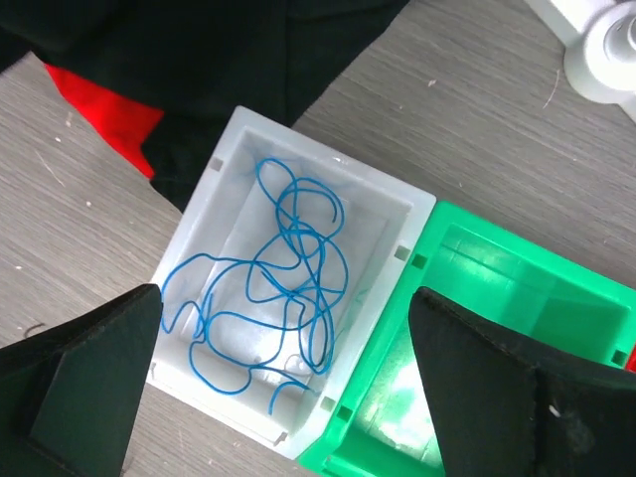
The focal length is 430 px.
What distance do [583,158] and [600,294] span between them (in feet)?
0.406

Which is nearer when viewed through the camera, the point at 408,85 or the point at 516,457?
the point at 516,457

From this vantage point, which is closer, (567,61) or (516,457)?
(516,457)

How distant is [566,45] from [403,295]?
0.734 feet

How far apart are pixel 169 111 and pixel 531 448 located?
0.919ft

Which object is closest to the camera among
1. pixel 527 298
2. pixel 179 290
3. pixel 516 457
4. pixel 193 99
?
pixel 516 457

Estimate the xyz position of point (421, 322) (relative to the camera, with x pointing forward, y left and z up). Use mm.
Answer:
(139, -33, -27)

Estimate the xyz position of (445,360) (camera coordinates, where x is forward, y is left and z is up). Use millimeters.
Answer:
(118, -34, -33)

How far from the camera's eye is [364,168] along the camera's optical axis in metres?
0.232

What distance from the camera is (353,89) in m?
0.313

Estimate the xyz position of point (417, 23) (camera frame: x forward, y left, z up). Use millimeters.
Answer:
(315, -71, 155)

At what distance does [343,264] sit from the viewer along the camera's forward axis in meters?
0.300

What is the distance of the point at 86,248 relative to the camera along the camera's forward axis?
1.015ft

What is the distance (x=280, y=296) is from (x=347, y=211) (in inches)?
2.98

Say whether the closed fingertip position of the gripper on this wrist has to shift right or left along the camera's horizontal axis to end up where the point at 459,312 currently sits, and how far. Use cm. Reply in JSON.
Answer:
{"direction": "right", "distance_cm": 5.0}

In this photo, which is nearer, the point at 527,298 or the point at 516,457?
the point at 516,457

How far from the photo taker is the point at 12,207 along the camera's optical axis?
0.312m

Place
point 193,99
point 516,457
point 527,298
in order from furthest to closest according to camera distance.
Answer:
point 527,298
point 193,99
point 516,457

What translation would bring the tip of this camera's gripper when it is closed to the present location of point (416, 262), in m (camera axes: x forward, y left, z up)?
(0.080, -0.064, 0.007)

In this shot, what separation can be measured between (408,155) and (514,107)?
81mm

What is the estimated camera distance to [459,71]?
0.313m

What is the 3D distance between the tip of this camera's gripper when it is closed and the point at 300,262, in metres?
0.153

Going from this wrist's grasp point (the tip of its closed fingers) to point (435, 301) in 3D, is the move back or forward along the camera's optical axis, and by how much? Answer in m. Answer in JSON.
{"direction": "back", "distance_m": 0.021}

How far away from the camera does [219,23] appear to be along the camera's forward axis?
0.892 feet

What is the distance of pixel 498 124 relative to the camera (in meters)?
0.311

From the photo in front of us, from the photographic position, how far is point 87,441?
3.71 inches

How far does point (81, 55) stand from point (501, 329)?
11.78 inches
